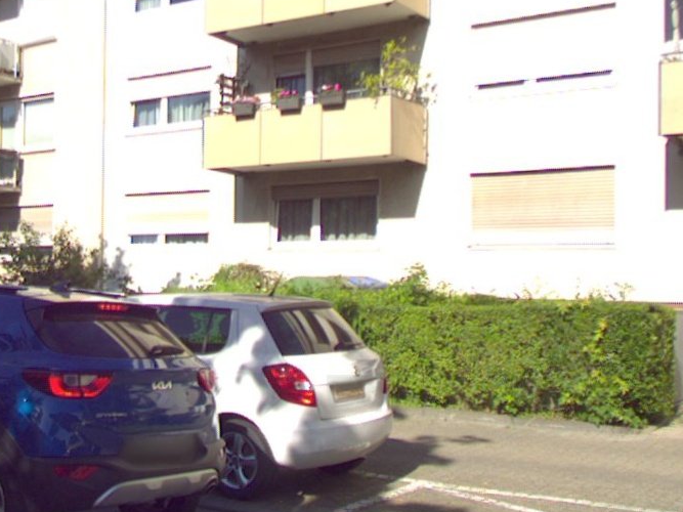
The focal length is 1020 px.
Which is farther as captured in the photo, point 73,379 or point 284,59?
point 284,59

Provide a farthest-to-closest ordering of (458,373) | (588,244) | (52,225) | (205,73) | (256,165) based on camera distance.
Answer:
(52,225) → (205,73) → (256,165) → (588,244) → (458,373)

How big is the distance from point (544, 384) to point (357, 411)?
4192 mm

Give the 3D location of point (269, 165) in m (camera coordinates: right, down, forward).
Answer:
(-1.49, -1.80, 21.07)

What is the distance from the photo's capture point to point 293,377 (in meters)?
7.52

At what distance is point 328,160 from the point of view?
19813mm

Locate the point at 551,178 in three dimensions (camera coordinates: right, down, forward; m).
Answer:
(3.52, -1.32, 19.39)

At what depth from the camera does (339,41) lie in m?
21.2

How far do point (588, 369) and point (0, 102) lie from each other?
1901 centimetres

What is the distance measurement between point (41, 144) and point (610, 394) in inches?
689

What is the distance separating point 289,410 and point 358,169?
13864 mm

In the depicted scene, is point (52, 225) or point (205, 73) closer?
point (205, 73)

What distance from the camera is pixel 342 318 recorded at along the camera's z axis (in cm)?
844

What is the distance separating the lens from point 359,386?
8.01 m

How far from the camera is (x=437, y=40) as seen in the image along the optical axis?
20296mm

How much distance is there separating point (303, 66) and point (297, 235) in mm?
3423

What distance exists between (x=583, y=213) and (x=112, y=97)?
431 inches

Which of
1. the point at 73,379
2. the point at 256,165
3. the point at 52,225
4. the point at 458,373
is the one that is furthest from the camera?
the point at 52,225

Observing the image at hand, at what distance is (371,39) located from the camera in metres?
21.0

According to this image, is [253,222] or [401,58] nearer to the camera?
[401,58]

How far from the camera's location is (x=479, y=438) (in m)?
10.9

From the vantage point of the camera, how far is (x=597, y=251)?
18.9m

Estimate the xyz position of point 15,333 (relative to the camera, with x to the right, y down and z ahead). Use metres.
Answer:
(-1.74, 0.41, 5.31)
